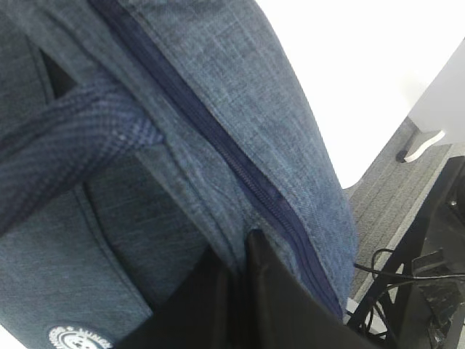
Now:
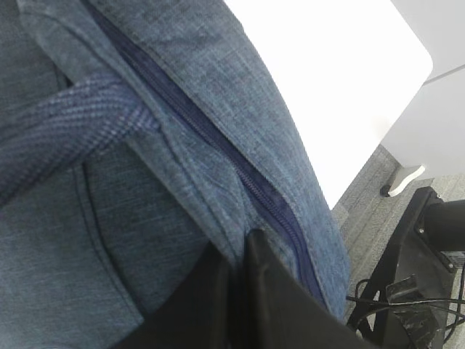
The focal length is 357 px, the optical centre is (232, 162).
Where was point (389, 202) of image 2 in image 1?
[405, 168]
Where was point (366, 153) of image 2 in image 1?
[398, 120]
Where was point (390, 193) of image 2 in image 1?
[406, 158]
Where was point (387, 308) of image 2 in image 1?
[411, 282]
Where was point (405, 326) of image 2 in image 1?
[428, 300]
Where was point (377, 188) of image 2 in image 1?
[393, 154]
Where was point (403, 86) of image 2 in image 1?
[441, 46]
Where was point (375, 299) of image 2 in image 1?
[399, 272]
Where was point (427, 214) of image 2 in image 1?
[460, 185]
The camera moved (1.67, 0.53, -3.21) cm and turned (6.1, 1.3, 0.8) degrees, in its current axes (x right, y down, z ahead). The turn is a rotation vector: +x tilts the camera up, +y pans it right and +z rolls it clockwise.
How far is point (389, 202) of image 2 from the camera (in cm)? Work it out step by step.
In image 1: (405, 168)
Lens distortion: small
Corrected for the turn = (405, 168) rotated by (-6.1, -1.3, -0.8) degrees = (397, 204)
Parallax in x = 397 - 389 = 8 px, too small to triangulate
Depth by eye ≈ 168.7 cm
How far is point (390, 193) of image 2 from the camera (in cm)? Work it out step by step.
In image 1: (406, 158)
Lens distortion: small
Corrected for the turn = (406, 158) rotated by (-6.1, -1.3, -0.8) degrees = (397, 194)
Parallax in x = 397 - 390 = 7 px, too small to triangulate
Depth by eye ≈ 169.1 cm
